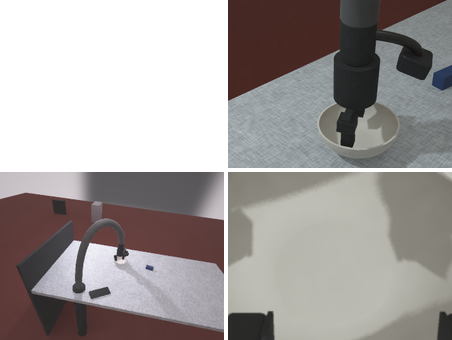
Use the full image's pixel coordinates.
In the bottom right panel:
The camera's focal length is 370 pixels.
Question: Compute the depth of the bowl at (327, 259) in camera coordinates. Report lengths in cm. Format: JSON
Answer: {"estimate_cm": 15.6}

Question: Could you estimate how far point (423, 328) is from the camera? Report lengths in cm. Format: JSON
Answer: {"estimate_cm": 16.1}

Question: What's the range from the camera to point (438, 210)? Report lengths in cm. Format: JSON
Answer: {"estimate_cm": 13.3}

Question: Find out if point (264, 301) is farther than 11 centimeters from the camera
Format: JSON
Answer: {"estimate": true}

